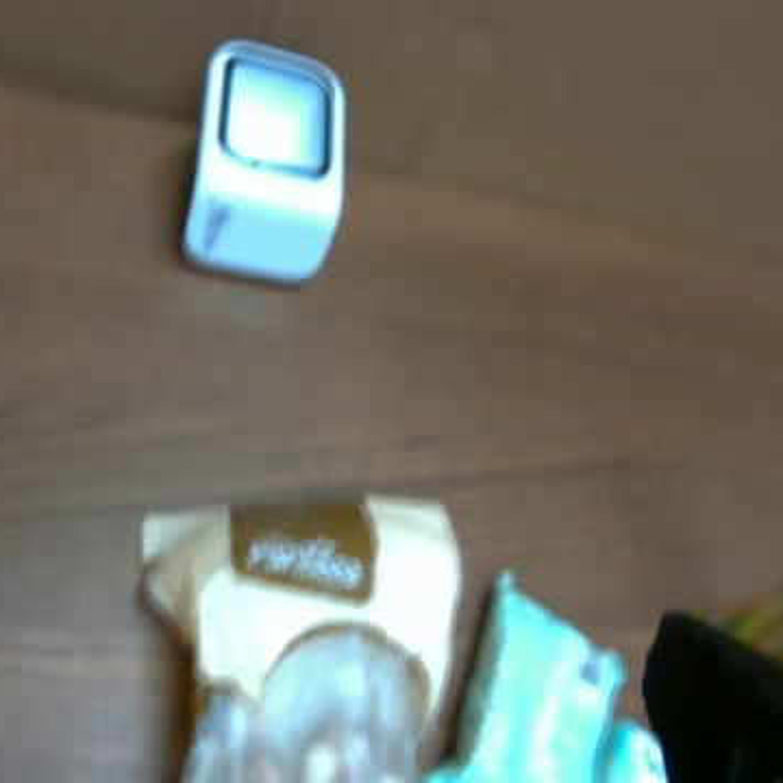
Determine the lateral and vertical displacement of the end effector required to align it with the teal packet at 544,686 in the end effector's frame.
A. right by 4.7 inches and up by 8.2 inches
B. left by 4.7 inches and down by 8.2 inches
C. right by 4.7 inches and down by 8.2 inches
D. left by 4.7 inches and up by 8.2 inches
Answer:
C
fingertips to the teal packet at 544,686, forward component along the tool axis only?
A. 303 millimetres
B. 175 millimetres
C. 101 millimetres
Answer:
B
